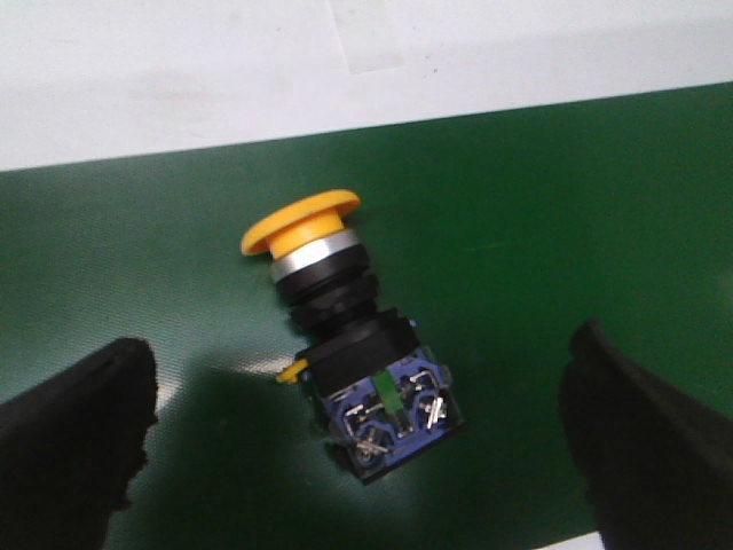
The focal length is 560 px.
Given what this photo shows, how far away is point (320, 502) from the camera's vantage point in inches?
6.81

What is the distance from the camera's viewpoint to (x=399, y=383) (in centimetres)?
16.5

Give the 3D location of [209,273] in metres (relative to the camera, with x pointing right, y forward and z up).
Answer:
(-0.052, 0.185, -0.008)

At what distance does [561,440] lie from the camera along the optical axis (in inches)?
7.50

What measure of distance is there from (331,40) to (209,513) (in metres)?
0.210

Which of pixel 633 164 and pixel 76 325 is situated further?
pixel 633 164

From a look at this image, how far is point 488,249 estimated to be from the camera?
0.204 meters

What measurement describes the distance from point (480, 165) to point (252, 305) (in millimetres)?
99

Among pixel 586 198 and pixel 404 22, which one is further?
pixel 404 22

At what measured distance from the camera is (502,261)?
20.4cm

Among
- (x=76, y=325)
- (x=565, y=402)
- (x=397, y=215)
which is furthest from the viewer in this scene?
(x=397, y=215)

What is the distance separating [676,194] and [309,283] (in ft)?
0.494

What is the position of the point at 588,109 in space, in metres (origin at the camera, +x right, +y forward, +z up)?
(0.088, 0.225, 0.056)

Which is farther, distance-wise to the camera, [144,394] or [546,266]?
[546,266]

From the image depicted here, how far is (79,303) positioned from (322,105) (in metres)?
0.132

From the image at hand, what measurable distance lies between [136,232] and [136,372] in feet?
0.322

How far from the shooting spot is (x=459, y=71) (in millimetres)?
275

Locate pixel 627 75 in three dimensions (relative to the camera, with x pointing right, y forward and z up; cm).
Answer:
(13.0, 28.5, 8.8)

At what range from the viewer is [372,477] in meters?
0.164

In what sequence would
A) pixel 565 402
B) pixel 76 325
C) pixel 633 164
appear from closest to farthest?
pixel 565 402
pixel 76 325
pixel 633 164

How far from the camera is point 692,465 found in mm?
70

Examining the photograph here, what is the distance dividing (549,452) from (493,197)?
0.297 ft

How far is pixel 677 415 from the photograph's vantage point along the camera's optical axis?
75 mm
